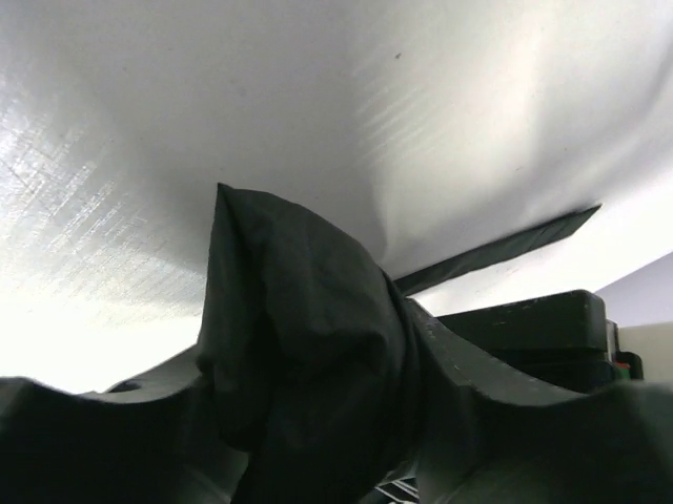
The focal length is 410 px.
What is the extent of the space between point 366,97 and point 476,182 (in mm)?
61

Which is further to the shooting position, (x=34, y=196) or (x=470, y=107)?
(x=470, y=107)

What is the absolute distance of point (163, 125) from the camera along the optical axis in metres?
0.071

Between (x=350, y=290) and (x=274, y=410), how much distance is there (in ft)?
0.101

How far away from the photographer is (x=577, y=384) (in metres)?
0.145

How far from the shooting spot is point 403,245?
0.495 ft

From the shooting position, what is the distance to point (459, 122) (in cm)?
10.1

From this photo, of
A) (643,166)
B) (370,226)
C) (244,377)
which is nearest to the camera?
(244,377)

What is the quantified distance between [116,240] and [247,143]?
0.038 meters

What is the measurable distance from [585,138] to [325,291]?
10.3 centimetres

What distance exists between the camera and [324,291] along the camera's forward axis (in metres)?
0.089

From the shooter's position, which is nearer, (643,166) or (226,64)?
(226,64)

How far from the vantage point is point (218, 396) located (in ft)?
0.273

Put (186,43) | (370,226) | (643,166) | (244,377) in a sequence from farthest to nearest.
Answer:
(643,166) → (370,226) → (244,377) → (186,43)

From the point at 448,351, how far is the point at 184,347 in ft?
0.336

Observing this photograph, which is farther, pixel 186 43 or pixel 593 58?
pixel 593 58

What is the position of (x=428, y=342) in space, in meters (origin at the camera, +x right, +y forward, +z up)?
(0.022, 0.101, -0.021)

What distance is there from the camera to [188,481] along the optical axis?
0.242 feet

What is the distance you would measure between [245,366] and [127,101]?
5.4cm

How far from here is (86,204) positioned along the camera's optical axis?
3.12 inches

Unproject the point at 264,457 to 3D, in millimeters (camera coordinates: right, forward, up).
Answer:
(-16, 88, -43)

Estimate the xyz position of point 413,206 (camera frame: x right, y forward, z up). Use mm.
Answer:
(23, 129, 16)

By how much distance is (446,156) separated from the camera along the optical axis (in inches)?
4.38
